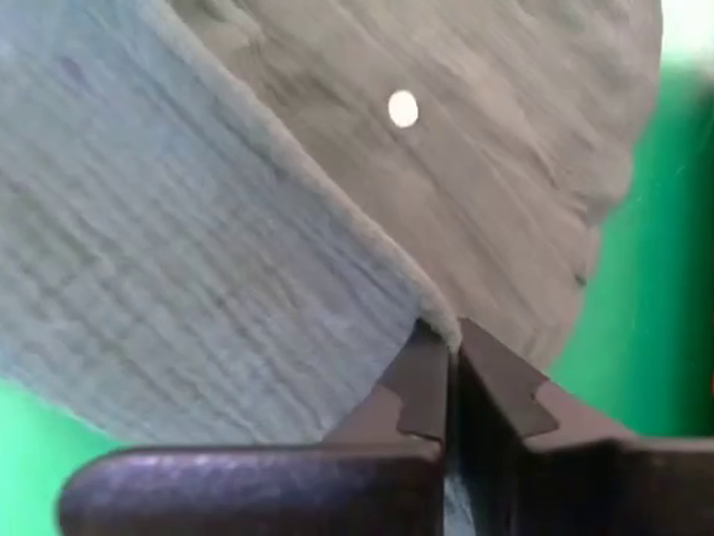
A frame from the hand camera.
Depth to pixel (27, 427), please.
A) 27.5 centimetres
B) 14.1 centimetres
B
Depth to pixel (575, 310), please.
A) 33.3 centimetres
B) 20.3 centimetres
B
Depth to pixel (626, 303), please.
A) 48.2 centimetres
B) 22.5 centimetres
B
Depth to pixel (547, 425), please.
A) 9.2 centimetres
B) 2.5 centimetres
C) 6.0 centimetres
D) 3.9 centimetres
C
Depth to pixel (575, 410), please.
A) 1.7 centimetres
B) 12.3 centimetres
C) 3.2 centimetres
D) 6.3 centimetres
D
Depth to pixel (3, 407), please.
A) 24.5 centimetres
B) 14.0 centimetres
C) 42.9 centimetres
B
